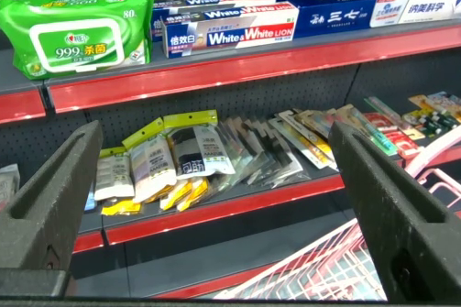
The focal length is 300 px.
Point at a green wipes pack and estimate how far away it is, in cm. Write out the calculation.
Location: (76, 32)
Opposite edges: (10, 39), (149, 25)
Apparent span = √((149 - 10)² + (39 - 25)²) = 140 px
True span ≈ 18.4 cm
Distance = focal length · true span / apparent span = 300 · 18.4 / 140 = 39.4 cm
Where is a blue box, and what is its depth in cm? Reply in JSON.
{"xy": [333, 14], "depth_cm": 51.3}
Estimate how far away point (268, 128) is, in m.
0.904
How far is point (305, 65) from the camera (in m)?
0.506
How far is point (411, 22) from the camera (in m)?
0.562
